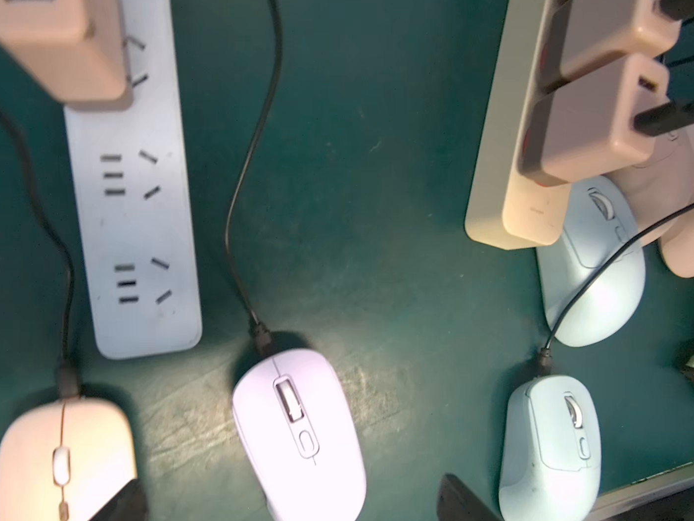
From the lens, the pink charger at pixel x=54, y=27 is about 8.4 cm away.
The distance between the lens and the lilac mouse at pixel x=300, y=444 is 15.6 cm.
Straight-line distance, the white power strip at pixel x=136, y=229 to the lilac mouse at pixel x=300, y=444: 12.1 cm.
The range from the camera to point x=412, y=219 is 21.6 cm.
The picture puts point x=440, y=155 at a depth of 22.4 cm.
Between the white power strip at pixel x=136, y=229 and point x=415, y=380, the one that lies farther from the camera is point x=415, y=380.
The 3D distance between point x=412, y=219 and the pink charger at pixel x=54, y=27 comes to 18.0 cm.
